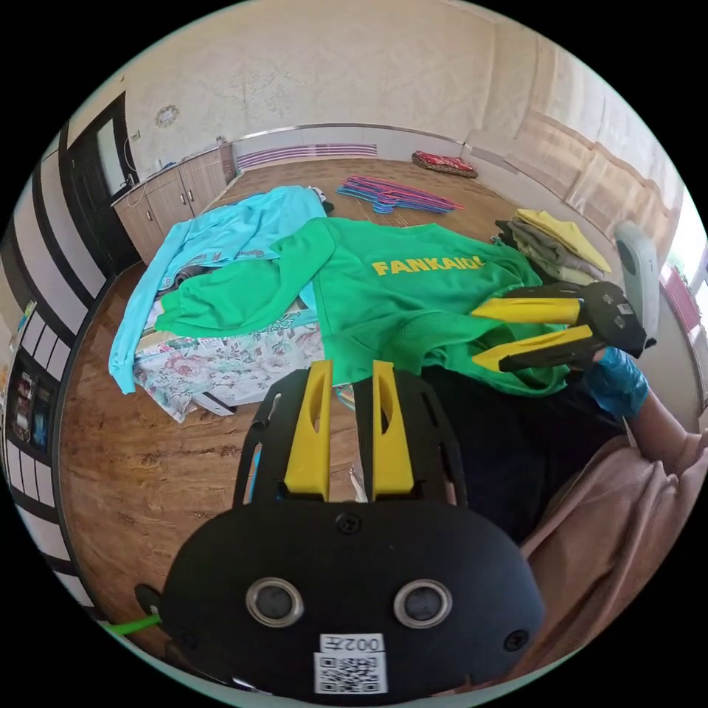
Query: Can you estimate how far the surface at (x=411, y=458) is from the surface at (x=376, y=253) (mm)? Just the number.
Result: 513
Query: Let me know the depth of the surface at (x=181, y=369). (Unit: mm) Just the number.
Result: 419
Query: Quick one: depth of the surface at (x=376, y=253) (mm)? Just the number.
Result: 482
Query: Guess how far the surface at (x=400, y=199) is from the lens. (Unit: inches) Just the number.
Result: 26.3
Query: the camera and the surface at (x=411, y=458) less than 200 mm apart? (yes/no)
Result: yes
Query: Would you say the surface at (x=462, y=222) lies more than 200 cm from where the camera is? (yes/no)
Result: no
